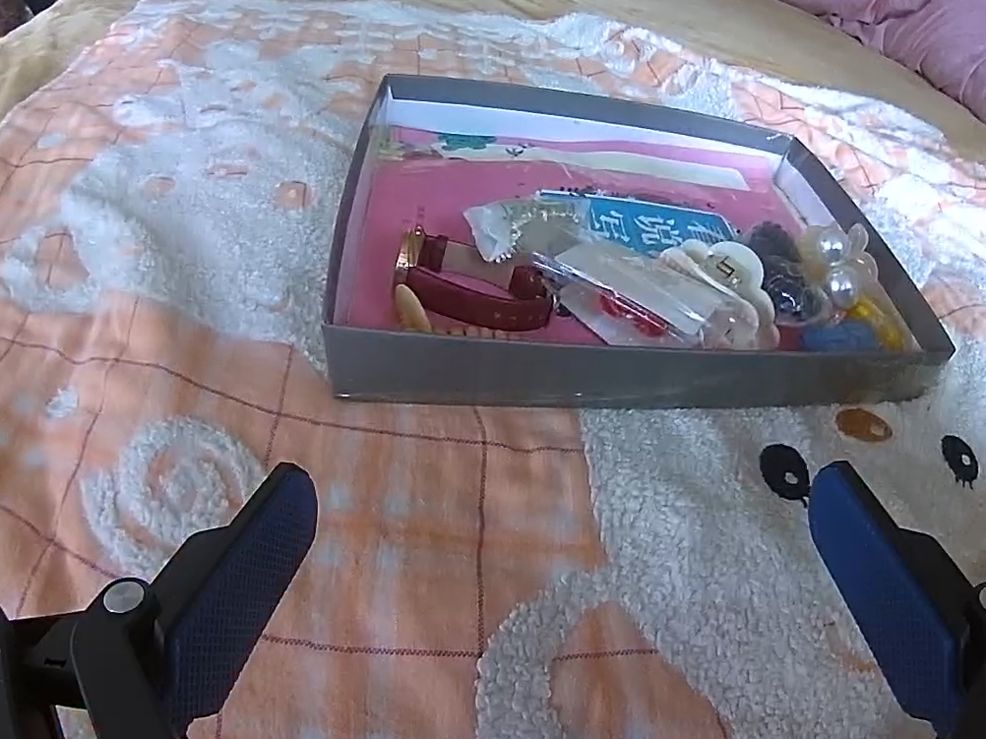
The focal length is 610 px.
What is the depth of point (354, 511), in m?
0.184
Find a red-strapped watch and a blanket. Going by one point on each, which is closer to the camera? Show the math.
Red-strapped watch: pixel (519, 279), depth ≈ 27.6 cm
Blanket: pixel (562, 688), depth ≈ 15.5 cm
Comparison: 15.5 < 27.6
Closer: blanket
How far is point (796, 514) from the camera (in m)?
0.221
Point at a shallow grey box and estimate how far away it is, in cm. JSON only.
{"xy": [371, 364], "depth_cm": 21.1}
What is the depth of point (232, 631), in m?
0.069
